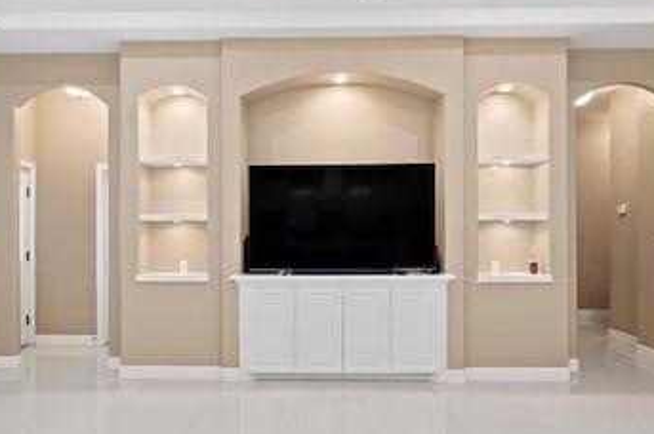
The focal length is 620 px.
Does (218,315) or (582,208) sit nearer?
(218,315)

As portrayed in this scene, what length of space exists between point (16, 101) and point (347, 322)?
12.6 feet

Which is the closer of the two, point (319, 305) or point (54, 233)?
point (319, 305)

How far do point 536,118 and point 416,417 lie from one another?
3093 millimetres

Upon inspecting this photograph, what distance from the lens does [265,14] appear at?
17.2 ft

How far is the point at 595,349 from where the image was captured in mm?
7077

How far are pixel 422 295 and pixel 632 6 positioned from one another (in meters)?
2.97

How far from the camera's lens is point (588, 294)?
902cm

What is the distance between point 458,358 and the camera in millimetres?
5486

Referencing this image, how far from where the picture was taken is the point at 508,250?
601 centimetres

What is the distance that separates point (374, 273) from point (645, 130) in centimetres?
341

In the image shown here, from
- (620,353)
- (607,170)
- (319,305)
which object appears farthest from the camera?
(607,170)

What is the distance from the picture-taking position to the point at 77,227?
23.5 feet

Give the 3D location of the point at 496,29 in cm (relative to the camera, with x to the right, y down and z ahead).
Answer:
(144, -160, 538)

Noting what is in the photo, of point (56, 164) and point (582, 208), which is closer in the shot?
point (56, 164)

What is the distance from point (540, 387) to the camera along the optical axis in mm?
5310

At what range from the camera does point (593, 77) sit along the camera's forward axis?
598 cm

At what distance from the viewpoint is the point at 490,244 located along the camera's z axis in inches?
237

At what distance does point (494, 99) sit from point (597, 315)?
4.50 meters

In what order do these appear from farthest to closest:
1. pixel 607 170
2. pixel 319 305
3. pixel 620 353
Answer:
1. pixel 607 170
2. pixel 620 353
3. pixel 319 305

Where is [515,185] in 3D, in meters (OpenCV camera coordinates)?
(1.81, -0.30, 6.06)

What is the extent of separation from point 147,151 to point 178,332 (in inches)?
68.8

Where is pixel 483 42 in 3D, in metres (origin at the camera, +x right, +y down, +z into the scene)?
(1.39, -1.56, 5.62)
